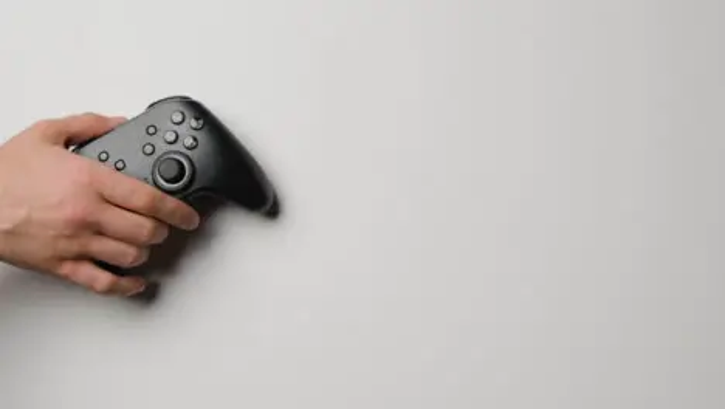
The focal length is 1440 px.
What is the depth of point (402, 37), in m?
0.926
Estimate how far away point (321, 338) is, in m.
0.912
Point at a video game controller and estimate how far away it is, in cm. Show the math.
Pixel: (185, 155)
Edges: (79, 144), (276, 194)
Span in the image = sqrt((276 - 79)**2 + (194 - 144)**2) = 203 px
Physical span ~ 12.5 cm
Depth = focal length * physical span / span in the image = 1440 * 12.5 / 203 = 88.7 cm
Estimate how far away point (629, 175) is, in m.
0.887
